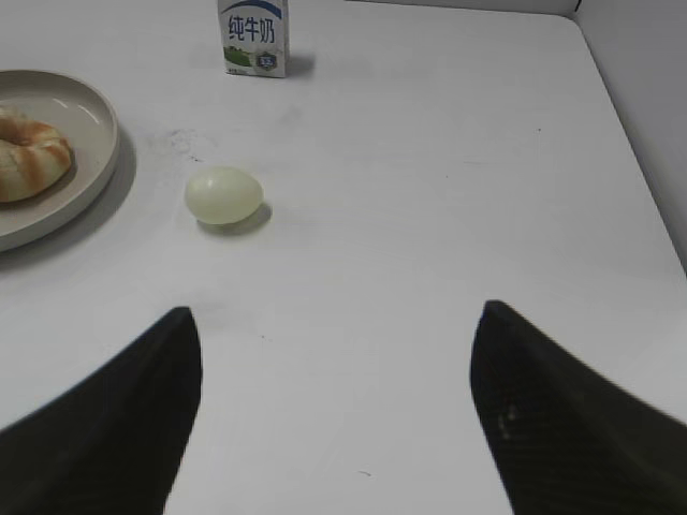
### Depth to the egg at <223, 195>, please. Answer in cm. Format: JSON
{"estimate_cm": 36.9}

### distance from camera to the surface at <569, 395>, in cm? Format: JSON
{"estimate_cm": 8.1}

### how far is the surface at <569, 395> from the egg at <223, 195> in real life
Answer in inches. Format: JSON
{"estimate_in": 12.5}

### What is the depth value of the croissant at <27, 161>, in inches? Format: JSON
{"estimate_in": 15.7}

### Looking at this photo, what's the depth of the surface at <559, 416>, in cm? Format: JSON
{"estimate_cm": 8.0}

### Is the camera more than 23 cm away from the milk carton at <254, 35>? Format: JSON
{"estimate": true}

